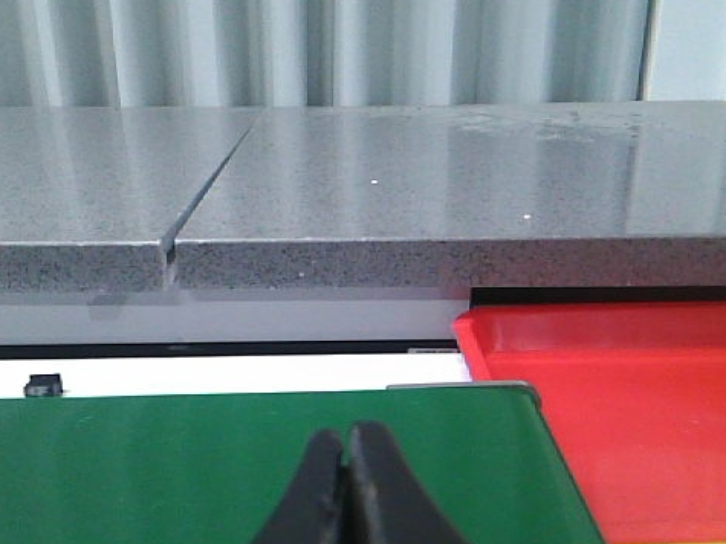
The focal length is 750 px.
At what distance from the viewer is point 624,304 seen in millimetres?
547

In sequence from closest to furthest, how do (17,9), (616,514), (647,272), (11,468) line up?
(11,468) → (616,514) → (647,272) → (17,9)

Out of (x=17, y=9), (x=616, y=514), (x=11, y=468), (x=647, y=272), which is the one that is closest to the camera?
(x=11, y=468)

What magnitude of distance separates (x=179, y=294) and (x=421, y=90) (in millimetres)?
623

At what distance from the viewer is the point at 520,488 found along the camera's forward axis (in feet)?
1.008

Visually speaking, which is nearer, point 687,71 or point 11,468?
point 11,468

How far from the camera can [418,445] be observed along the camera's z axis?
33.4cm

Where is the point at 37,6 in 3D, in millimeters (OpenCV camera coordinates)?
(-436, -355, 1011)

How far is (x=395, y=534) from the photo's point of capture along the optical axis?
0.268 feet

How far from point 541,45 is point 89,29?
0.627 meters

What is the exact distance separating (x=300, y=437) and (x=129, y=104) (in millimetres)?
844

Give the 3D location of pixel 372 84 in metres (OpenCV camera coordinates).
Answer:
(0.013, -0.268, 1.077)

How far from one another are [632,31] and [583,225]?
0.608 metres

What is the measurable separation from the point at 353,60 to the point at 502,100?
0.721 feet

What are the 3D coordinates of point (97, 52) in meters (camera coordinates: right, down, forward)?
(-0.377, -0.310, 1.066)

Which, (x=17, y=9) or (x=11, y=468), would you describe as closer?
(x=11, y=468)

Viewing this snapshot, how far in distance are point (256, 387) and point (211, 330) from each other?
2.62 inches

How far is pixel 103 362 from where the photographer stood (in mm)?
549

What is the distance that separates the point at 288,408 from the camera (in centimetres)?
36.2

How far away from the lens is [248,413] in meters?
0.360

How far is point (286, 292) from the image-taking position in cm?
54.6

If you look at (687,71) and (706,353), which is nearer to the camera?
(706,353)

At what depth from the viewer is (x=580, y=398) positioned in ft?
1.633
